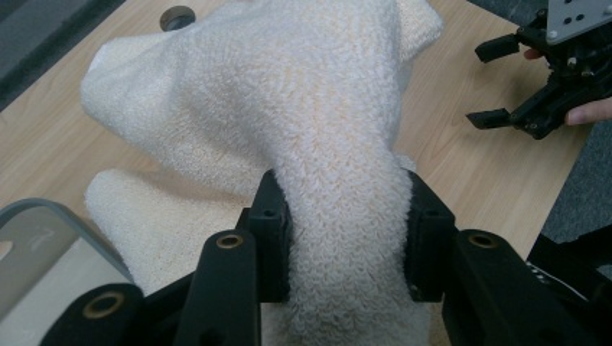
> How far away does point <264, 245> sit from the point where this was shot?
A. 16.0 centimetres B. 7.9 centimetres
B
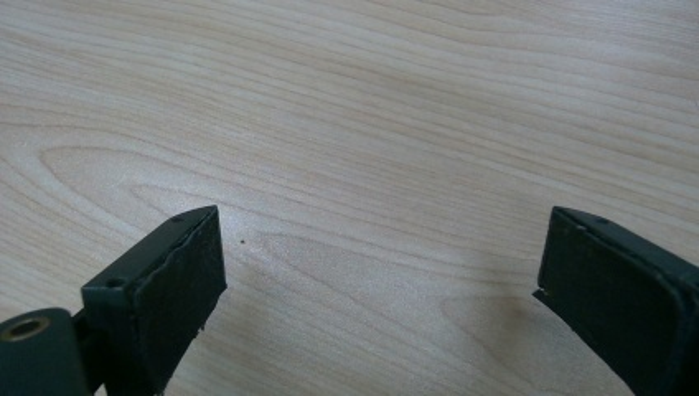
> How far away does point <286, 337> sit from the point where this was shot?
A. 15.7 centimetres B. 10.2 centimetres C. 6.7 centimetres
B
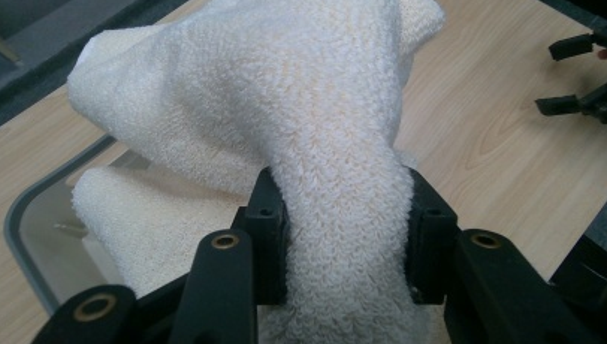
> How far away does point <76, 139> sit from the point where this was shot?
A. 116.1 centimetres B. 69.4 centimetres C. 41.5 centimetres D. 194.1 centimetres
C
